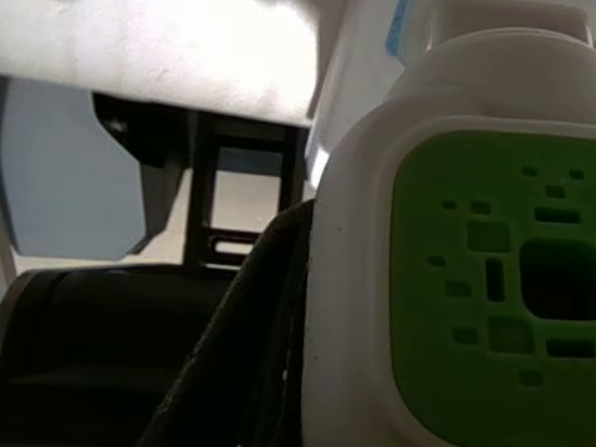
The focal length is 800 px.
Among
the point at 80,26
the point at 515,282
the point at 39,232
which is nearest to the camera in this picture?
the point at 515,282

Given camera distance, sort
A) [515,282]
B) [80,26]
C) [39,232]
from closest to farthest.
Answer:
[515,282]
[80,26]
[39,232]

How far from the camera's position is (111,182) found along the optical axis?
0.993m

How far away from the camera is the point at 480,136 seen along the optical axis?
3.85 inches

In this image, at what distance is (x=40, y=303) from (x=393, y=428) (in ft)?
1.332

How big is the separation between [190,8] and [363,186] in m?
0.164

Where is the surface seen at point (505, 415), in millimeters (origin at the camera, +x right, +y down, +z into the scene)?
(22, 20, 82)

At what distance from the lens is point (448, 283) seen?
0.294ft

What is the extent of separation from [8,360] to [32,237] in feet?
2.130

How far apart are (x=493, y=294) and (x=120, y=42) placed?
0.637ft

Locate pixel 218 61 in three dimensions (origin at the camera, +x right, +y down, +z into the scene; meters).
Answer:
(-0.023, -0.049, 0.258)

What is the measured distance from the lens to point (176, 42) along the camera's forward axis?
255mm

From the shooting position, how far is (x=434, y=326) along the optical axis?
0.285 feet

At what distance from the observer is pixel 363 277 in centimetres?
9.1

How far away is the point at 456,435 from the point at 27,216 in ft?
3.308

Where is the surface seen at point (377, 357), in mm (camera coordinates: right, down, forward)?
(9, 15, 86)

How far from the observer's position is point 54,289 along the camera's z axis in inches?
18.63

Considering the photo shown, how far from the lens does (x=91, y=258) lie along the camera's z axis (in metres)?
1.067

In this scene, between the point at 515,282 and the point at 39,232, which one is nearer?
the point at 515,282

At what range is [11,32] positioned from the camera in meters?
0.261

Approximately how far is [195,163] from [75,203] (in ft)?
0.611

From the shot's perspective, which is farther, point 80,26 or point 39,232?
point 39,232
